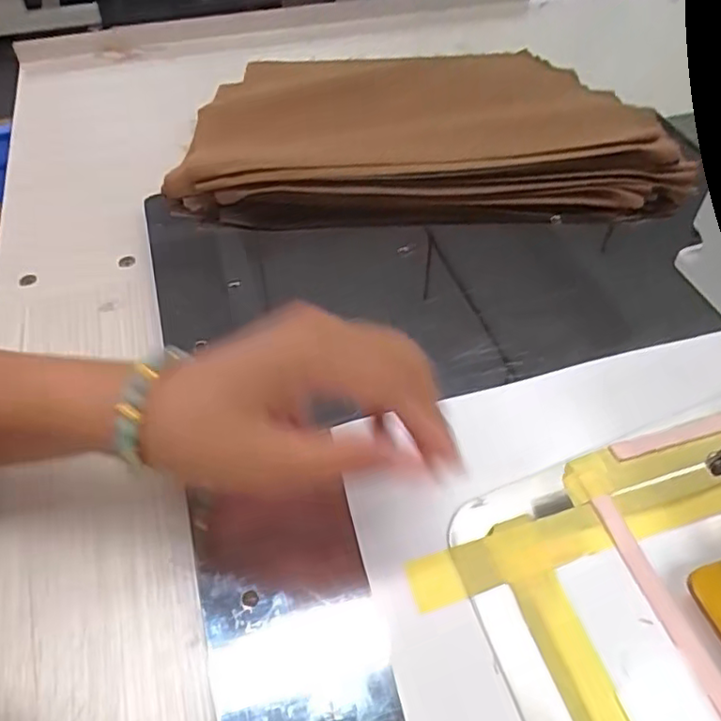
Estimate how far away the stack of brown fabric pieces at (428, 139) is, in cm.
56.1
